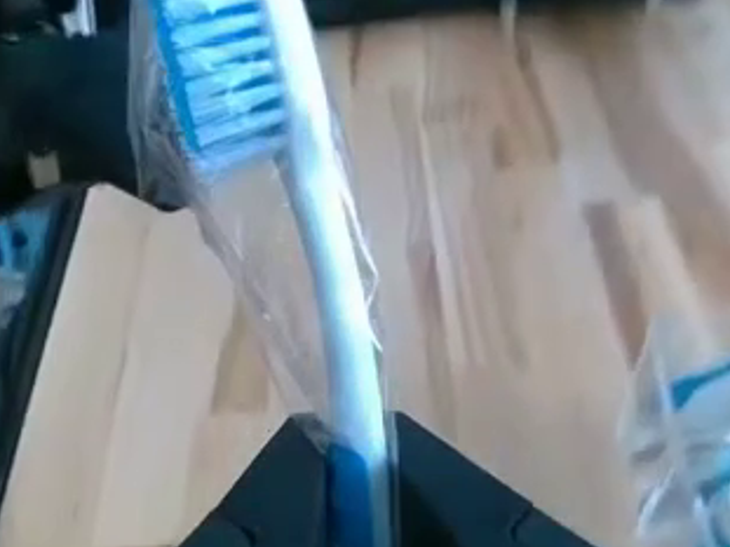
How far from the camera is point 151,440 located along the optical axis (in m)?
0.37

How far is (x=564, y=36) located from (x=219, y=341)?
1.148 feet

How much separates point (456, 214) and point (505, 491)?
392mm

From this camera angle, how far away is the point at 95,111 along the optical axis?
16.9cm

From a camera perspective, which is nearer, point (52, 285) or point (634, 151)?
point (52, 285)

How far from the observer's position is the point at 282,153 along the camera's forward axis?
88 millimetres

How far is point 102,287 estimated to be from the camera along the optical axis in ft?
1.46

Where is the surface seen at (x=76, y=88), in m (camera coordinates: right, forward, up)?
(-0.066, 0.169, 0.042)

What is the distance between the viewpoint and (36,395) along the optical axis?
395 mm

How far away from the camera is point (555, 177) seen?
1.580ft

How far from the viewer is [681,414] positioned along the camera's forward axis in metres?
0.31

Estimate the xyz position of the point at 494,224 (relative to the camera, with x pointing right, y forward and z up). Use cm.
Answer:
(7.4, 45.9, 2.8)

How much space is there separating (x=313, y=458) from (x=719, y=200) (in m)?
0.43

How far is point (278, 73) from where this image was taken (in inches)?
3.44

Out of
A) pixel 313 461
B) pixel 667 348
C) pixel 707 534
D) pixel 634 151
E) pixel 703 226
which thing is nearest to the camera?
pixel 313 461

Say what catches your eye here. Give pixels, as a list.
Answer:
- wrapped toothbrush (266, 196)

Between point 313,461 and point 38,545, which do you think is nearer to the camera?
point 313,461

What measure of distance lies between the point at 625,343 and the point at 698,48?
268mm
